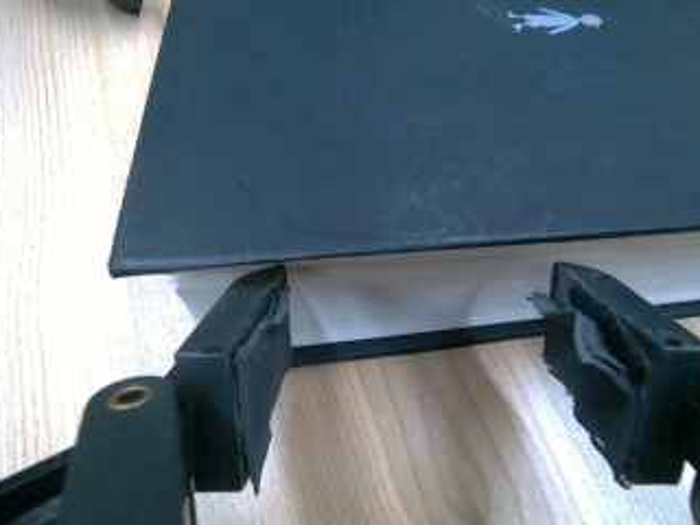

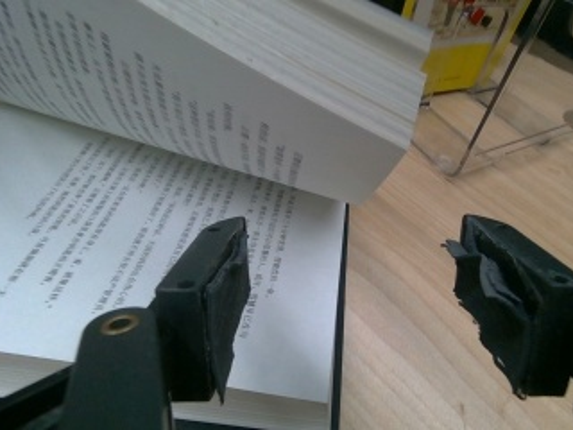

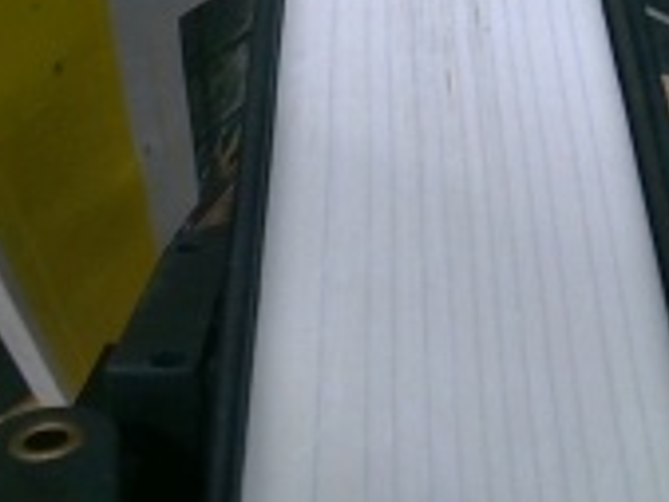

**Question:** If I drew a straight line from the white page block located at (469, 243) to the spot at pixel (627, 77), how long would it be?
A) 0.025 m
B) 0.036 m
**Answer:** A) 0.025 m

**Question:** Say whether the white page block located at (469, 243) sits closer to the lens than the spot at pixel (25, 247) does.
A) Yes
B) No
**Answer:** A) Yes

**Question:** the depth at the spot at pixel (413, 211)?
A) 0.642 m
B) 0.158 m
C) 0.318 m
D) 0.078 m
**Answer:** D) 0.078 m

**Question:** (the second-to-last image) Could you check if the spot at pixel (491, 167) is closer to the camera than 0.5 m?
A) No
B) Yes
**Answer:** B) Yes

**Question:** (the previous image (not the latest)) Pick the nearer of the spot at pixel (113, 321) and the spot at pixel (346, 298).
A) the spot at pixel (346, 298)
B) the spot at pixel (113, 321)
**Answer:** B) the spot at pixel (113, 321)

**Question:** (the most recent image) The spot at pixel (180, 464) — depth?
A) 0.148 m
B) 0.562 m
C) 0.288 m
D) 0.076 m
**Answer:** D) 0.076 m

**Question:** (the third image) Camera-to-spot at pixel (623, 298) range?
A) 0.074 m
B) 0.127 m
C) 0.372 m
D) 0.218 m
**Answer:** A) 0.074 m

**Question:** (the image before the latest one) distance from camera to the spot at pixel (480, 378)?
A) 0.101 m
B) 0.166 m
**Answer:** B) 0.166 m

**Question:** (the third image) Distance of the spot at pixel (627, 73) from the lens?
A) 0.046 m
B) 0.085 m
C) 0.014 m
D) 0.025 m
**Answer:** B) 0.085 m

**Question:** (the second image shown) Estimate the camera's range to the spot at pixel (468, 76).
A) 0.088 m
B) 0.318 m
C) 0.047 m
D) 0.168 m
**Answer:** B) 0.318 m

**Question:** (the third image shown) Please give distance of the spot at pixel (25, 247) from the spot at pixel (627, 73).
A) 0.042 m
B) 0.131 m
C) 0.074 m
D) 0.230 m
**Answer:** B) 0.131 m

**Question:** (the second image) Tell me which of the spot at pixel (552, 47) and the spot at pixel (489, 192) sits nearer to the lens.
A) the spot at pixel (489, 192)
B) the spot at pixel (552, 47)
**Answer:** B) the spot at pixel (552, 47)

